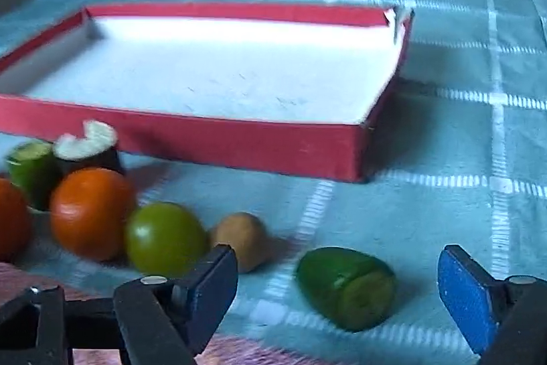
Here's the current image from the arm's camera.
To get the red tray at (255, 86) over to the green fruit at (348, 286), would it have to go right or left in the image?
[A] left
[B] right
B
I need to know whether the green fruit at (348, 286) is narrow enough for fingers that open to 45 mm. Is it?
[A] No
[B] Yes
B
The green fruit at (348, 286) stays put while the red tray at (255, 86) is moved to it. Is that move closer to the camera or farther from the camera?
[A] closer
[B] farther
A
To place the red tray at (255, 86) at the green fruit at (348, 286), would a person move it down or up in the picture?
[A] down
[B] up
A
